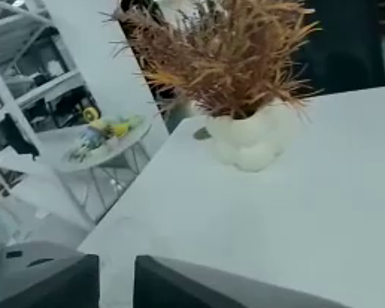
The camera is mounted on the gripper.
Measured from the camera, the surface at (70, 3) is 87.3 cm away.
Seen from the camera, of the surface at (254, 234) and the surface at (2, 217) the further one is the surface at (2, 217).
The camera sees the surface at (117, 64) at a depth of 109.8 cm.
distance from the surface at (70, 3) to the surface at (315, 191) is roughly 123.1 cm
The z-distance from the camera to the surface at (11, 162) is 147.5 cm.
Looking through the camera, the surface at (315, 191) is about 26.3 cm away.
The scene depth at the surface at (297, 245) is 21.7 cm.
distance from the surface at (297, 245) to the surface at (2, 217) is roughly 141.2 cm
